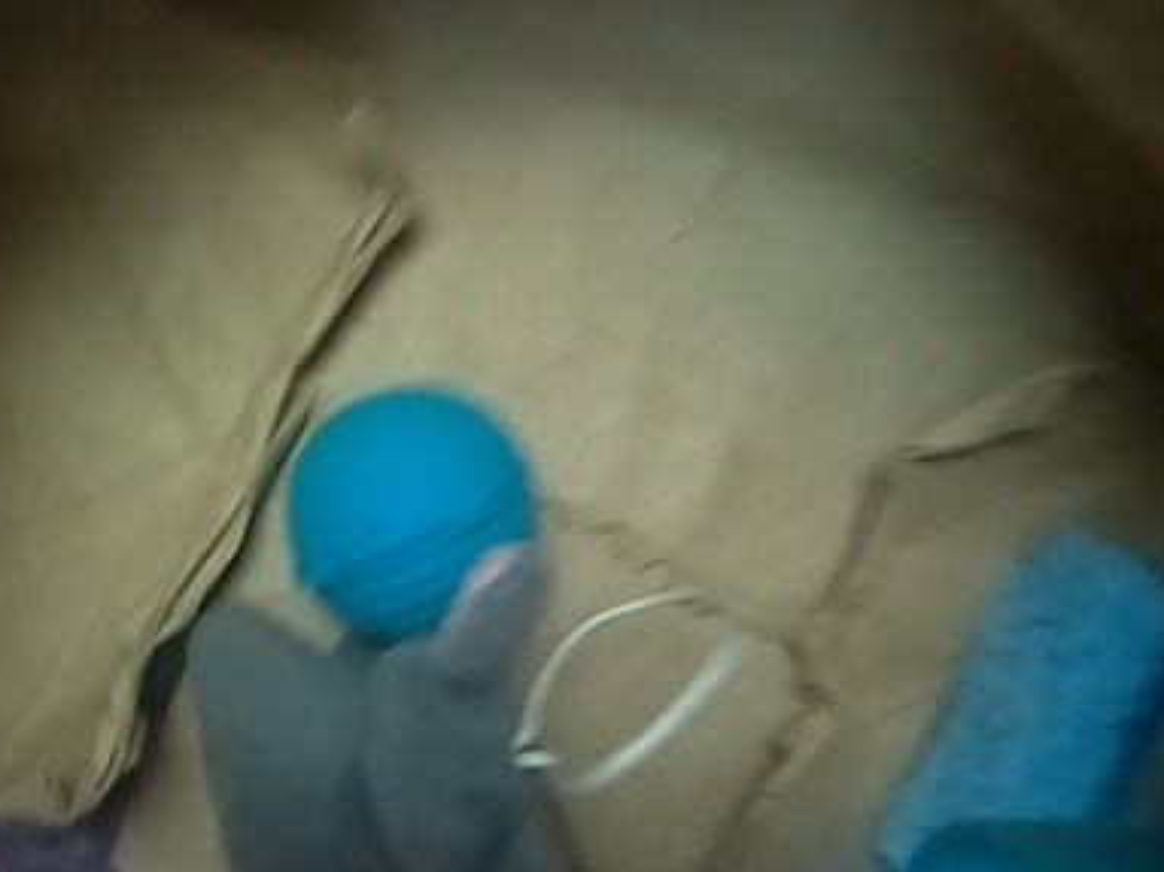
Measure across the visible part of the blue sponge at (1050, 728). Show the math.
Physical size: about 3.2 cm
Edges: (956, 682), (1144, 775)
Size in pixels = sqrt((1144 - 956)^2 + (775 - 682)^2) = 210 px
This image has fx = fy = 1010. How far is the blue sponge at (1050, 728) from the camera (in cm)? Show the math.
Distance = focal length * physical size / size in pixels = 1010 * 3.2 / 210 = 15.4 cm
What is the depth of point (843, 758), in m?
0.18
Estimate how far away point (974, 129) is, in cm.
17.0
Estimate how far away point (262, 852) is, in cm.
15.6
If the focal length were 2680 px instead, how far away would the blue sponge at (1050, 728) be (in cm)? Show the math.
Distance = focal length * physical size / size in pixels = 2680 * 3.2 / 210 = 40.8 cm
